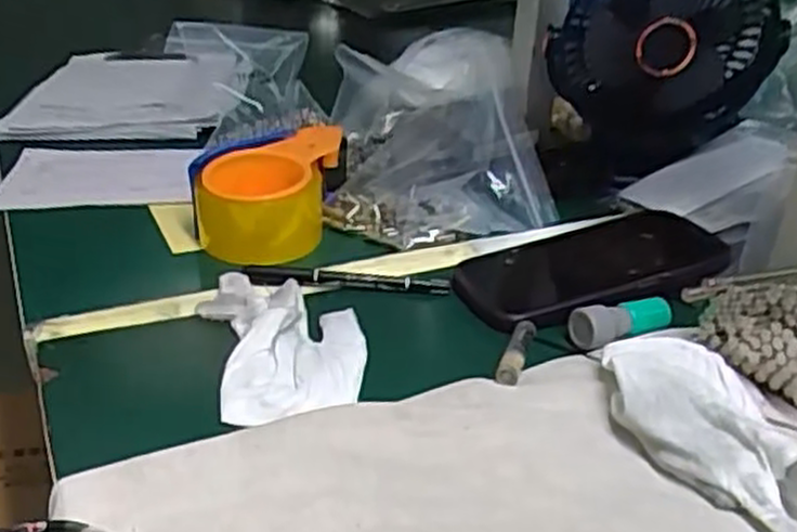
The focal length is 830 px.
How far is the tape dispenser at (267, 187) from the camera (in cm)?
64.8
